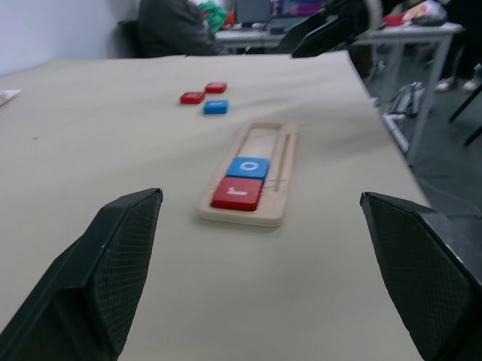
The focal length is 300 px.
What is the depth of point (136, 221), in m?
0.078
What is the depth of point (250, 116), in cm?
36.0
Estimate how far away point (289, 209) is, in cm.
20.0
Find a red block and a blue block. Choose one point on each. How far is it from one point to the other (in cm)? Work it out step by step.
Red block: pixel (236, 193), depth ≈ 19.9 cm
Blue block: pixel (253, 168), depth ≈ 22.4 cm
Offset in the image plane ≈ 2.2 cm
Depth offset = 22.4 - 19.9 = 2.5 cm
Distance = √(offset in the image plane² + depth offset²) = √(2.2² + 2.5²) = 3.3 cm
